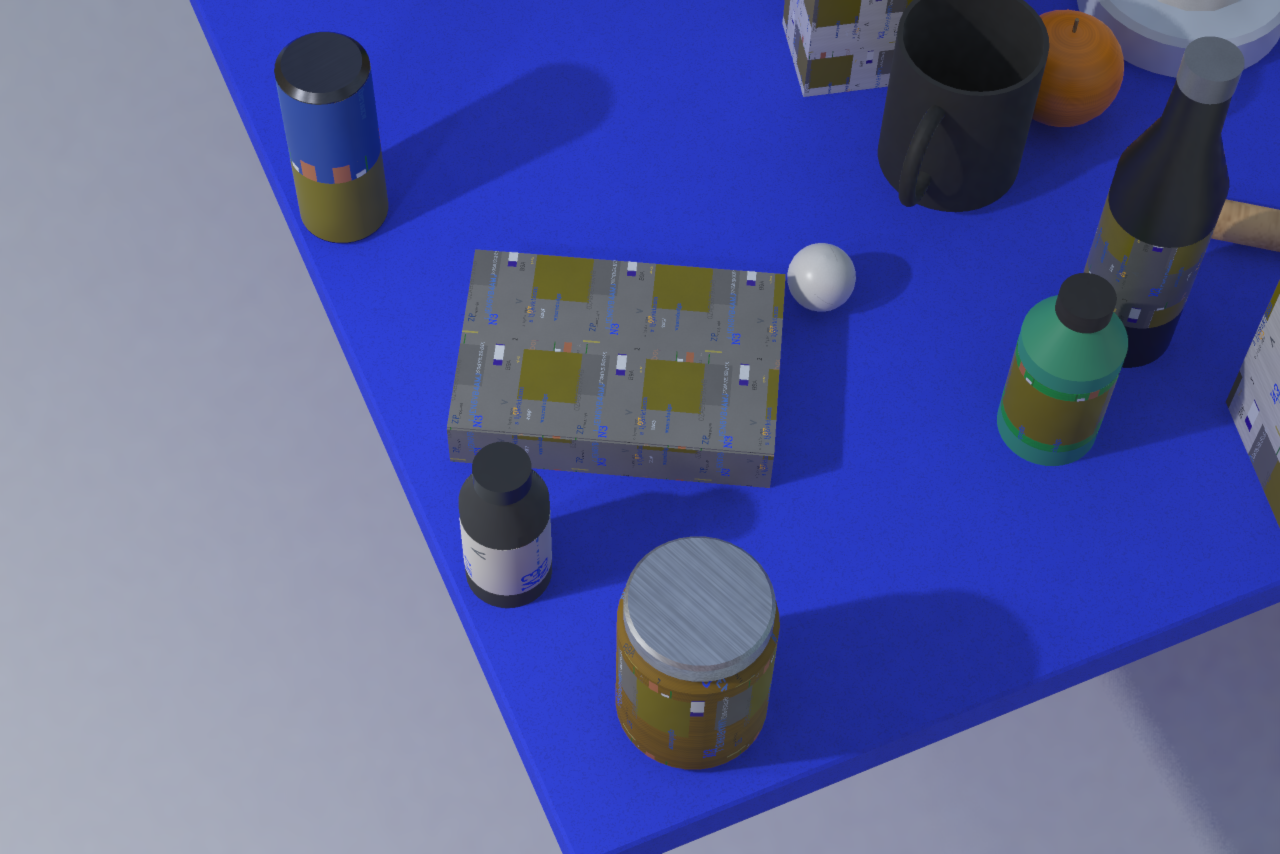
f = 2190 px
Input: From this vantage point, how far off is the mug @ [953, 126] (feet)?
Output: 4
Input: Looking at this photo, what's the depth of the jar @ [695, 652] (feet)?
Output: 3
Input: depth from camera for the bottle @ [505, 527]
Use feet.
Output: 4
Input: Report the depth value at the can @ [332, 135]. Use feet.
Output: 4
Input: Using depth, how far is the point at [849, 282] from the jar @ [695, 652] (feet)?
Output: 1
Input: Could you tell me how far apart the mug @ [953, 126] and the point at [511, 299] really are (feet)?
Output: 1
